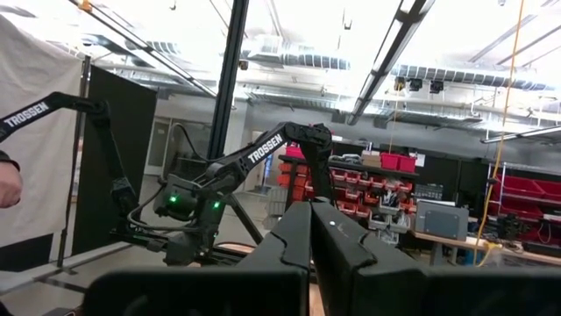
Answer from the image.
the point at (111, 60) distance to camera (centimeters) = 450
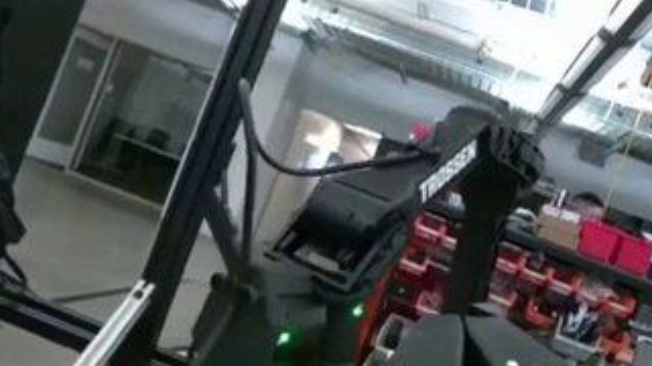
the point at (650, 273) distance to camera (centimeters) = 209
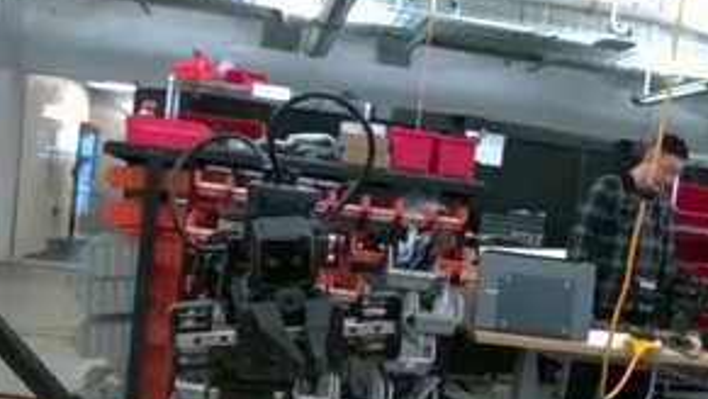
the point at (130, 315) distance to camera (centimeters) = 241
